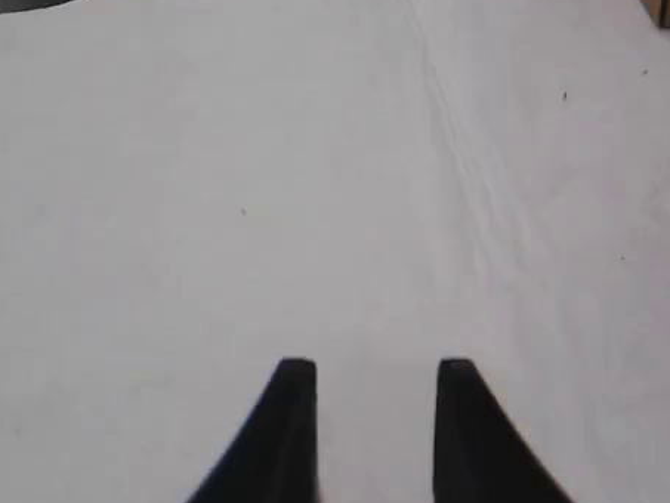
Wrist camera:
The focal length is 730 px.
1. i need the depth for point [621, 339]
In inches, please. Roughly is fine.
10 inches.
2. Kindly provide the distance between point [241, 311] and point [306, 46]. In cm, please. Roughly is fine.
19 centimetres.
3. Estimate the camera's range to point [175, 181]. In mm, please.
342 millimetres.
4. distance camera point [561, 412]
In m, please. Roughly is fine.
0.24 metres.
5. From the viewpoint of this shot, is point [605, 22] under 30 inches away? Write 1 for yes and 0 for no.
1
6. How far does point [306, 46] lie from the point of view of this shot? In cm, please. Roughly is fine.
41 centimetres.
